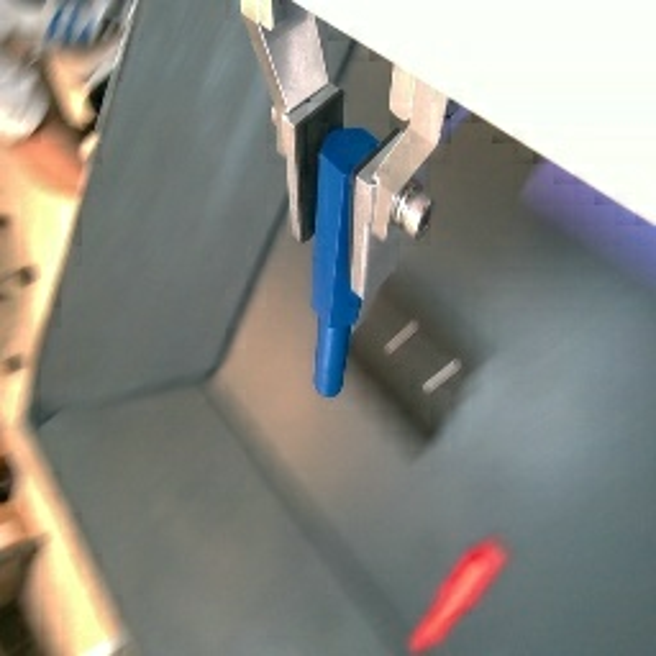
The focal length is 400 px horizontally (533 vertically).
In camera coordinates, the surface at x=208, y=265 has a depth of 50 centimeters.
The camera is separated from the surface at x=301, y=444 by 48 centimeters.
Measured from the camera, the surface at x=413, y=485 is 42 centimeters away.
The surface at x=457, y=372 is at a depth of 39 centimeters.
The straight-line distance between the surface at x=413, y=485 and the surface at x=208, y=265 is 31 centimeters.
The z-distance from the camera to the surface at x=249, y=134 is 46 centimeters.
